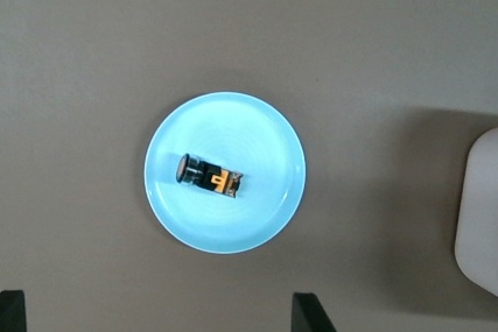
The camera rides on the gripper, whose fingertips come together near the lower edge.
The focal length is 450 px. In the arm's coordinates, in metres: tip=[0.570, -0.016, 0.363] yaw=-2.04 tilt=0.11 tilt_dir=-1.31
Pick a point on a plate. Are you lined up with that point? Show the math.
Plate: at (259, 212)
Spot straight below the gripper: (154, 196)
Offset right in the image ~ 0.123 m
Offset up in the image ~ -0.024 m
Image right, in the arm's axes = (cos(yaw), sin(yaw)) = (cos(-2.04), sin(-2.04)) = (-0.452, -0.892)
Image up, in the arm's axes = (-sin(yaw), cos(yaw)) = (0.892, -0.452)
Move = offset right * image right + offset up * image up = 0.123 * (-0.452, -0.892) + (-0.024) * (0.892, -0.452) = (-0.077, -0.099) m
New position = tip + move = (0.570, -0.016) + (-0.077, -0.099) = (0.493, -0.115) m
Distance to move = sqrt((-0.077)**2 + (-0.099)**2) = 0.125 m
Lined up (within 0.02 m)? 0.125 >= 0.02, so no
